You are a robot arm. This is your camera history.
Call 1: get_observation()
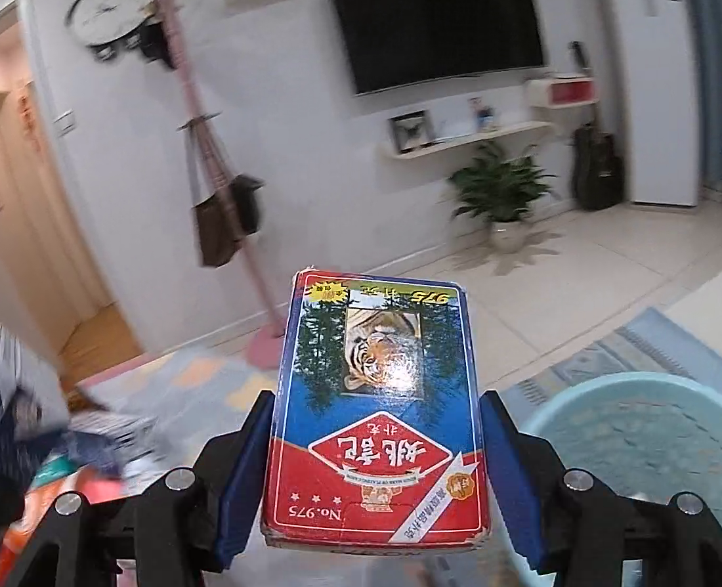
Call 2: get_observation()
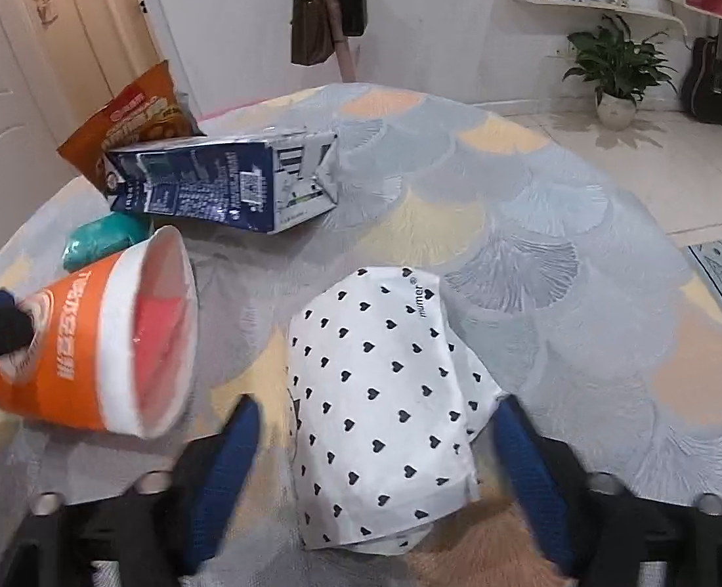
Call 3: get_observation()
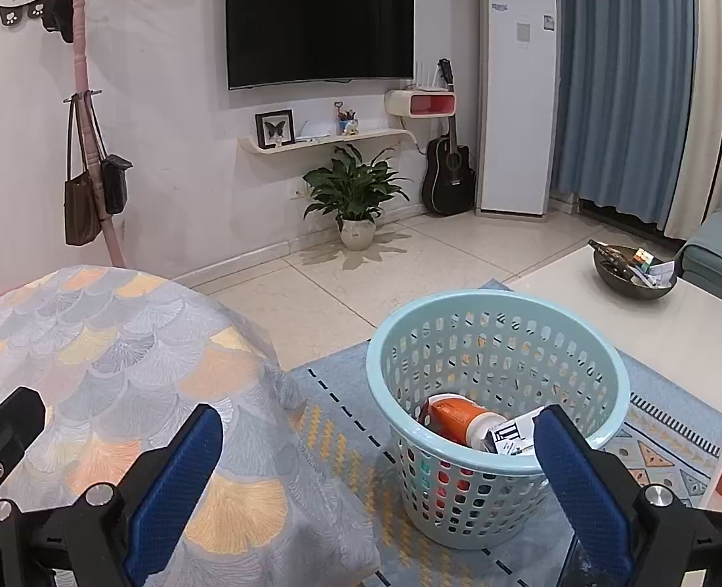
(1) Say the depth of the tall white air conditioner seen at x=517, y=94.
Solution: 7.0 feet, roughly.
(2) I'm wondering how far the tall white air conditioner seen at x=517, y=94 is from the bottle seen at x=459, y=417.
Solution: Close to 7.7 feet.
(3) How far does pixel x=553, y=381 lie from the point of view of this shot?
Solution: Looks like 1.5 feet.
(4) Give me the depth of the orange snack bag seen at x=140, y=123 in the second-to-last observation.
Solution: 0.6 feet from the camera.
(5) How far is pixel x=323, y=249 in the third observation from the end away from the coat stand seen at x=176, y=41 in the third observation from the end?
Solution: 3.7 feet or so.
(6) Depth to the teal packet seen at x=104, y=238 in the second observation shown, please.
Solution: Looks like 0.6 feet.
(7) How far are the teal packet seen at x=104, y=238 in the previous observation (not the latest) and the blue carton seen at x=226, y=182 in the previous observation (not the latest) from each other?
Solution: That's roughly 0.3 feet.
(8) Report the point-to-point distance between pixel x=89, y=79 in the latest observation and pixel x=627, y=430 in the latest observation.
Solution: roughly 6.7 feet
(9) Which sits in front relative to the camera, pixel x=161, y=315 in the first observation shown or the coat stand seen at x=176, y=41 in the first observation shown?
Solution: It looks like the coat stand seen at x=176, y=41 in the first observation shown is nearer.
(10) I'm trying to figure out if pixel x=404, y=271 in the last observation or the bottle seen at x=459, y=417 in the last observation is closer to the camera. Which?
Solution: I'd say the bottle seen at x=459, y=417 in the last observation.
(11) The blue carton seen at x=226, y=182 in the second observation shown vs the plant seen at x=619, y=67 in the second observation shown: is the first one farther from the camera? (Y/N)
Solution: N.
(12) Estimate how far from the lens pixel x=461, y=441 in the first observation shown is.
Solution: It's about 0.4 feet away.
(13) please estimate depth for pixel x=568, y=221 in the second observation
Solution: Around 0.6 feet.
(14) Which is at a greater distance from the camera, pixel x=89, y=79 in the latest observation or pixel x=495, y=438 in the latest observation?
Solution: Pixel x=89, y=79 in the latest observation.
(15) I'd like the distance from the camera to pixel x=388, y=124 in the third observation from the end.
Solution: Around 5.6 feet.
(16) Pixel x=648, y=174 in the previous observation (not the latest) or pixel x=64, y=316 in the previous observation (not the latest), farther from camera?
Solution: Looks like pixel x=648, y=174 in the previous observation (not the latest).
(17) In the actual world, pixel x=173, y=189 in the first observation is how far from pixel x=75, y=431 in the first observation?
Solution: Approximately 4.9 feet.
